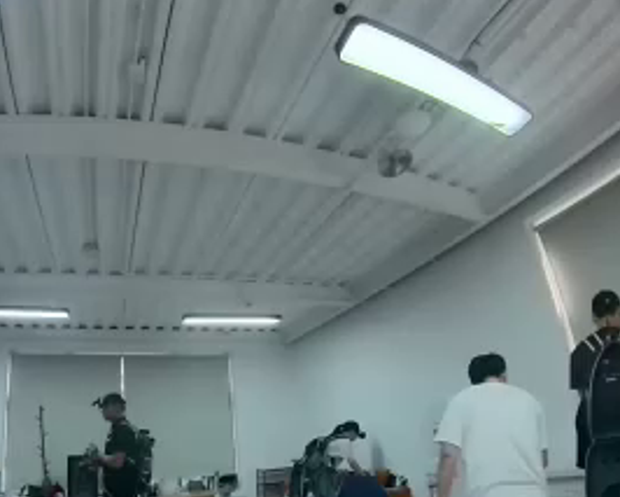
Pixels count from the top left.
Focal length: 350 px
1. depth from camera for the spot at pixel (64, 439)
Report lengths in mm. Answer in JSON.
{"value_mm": 3300}
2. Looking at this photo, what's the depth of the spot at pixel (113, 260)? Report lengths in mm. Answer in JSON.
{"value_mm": 2814}
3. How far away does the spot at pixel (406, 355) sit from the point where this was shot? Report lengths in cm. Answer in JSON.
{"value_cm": 369.8}
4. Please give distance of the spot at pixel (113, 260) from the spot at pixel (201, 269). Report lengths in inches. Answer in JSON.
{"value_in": 34.5}
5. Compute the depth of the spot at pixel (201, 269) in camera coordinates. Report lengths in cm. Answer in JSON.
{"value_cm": 334.6}
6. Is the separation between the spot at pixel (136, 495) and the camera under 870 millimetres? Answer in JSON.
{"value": false}
